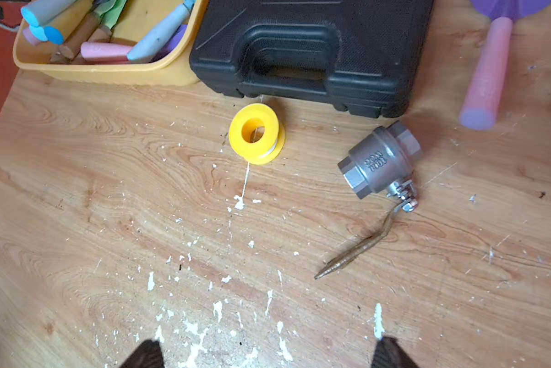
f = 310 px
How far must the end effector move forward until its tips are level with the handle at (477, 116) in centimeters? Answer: Approx. 17.7 cm
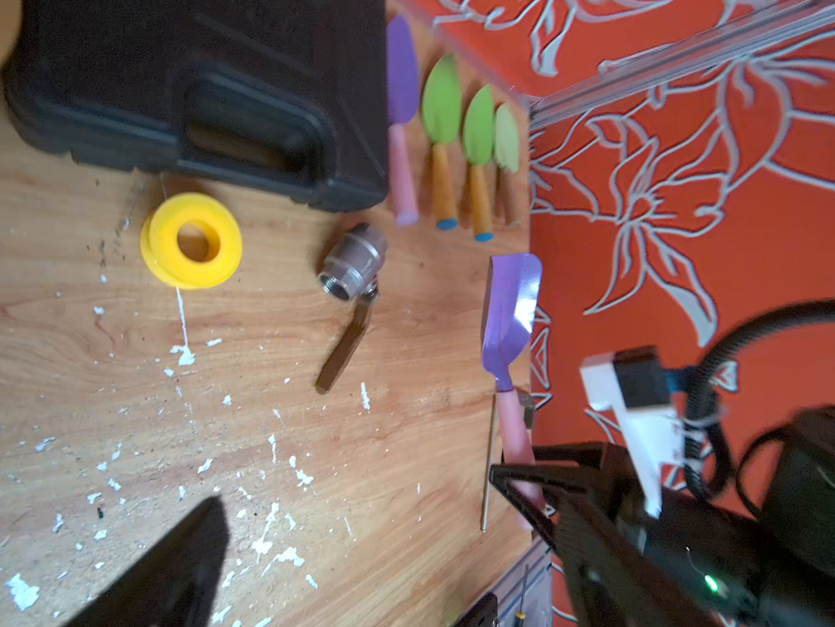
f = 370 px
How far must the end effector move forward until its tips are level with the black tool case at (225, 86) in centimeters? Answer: Approx. 18.8 cm
